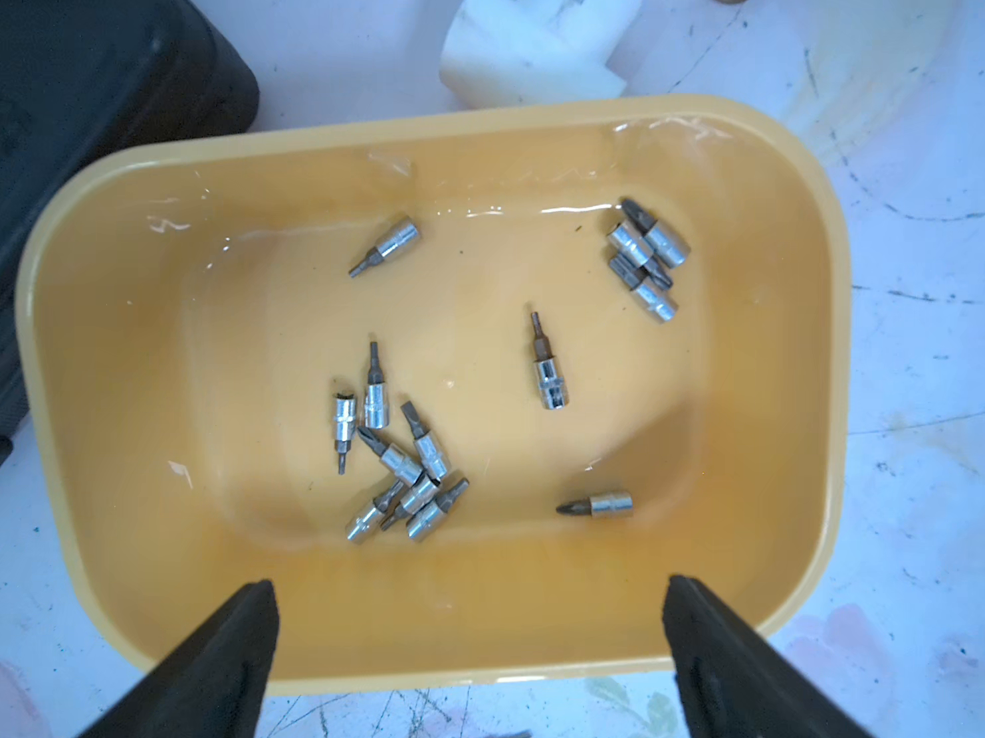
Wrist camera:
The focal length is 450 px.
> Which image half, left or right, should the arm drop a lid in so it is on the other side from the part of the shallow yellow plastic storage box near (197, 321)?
right
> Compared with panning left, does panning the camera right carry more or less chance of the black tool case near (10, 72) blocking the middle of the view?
less
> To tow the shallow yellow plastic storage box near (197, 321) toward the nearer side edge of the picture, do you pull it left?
yes
